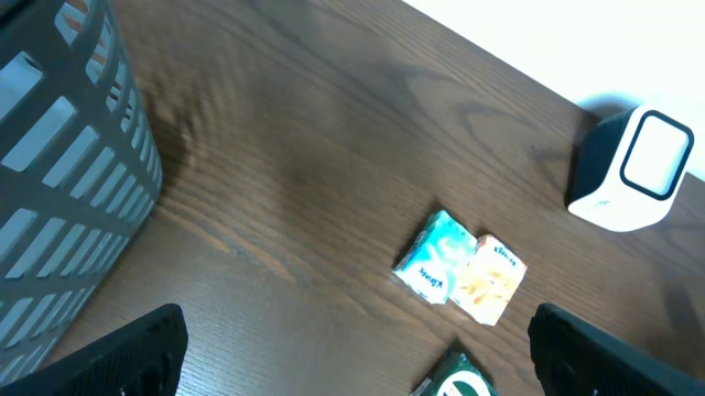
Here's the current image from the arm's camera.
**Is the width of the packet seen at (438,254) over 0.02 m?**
yes

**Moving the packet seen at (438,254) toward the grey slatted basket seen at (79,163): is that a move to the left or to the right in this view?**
left

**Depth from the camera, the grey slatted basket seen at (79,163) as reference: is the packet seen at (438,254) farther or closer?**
farther

